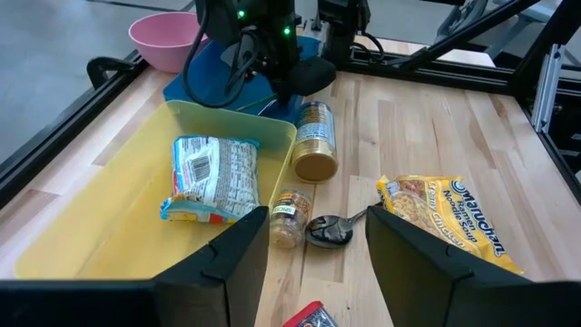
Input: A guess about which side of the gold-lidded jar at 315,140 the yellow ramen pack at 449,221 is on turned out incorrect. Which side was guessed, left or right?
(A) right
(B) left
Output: B
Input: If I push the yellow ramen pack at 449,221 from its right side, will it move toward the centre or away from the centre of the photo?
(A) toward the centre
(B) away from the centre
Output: A
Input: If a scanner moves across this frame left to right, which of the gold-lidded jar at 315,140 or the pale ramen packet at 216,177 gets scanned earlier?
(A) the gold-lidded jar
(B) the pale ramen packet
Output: B
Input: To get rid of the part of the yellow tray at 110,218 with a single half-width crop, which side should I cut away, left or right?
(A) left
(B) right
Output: A
